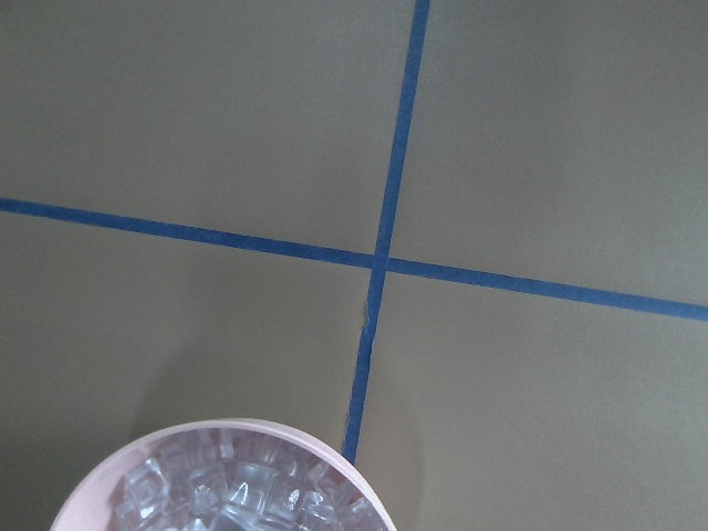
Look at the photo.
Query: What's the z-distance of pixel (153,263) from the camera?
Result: I'd estimate 37.0 centimeters.
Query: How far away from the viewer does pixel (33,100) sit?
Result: I'd say 38.1 centimeters.
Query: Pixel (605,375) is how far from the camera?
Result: I'd estimate 34.8 centimeters.
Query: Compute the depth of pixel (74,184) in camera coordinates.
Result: Somewhere near 37.6 centimeters.
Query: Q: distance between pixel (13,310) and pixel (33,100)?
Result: That's roughly 15.7 centimeters.
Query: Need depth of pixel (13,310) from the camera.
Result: It's 37.5 centimeters away.
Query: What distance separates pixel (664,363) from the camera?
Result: About 34.6 centimeters from the camera.
